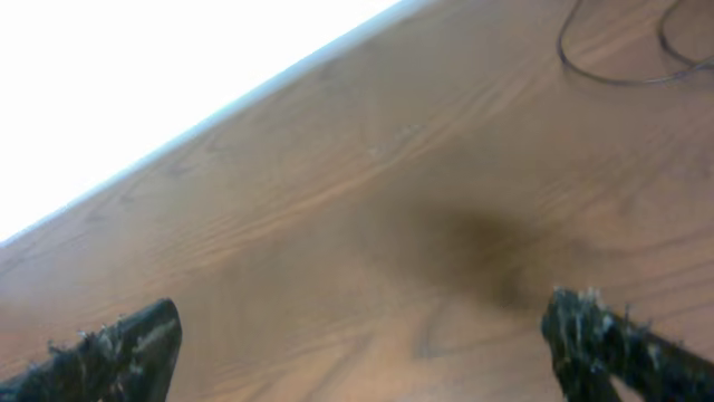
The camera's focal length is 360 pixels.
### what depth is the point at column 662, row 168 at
33.5 centimeters or so.

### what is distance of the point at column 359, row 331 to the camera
It's roughly 37.1 centimeters from the lens.

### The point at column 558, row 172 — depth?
37.2 centimeters, roughly.

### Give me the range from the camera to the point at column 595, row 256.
Maybe 31.9 centimeters.

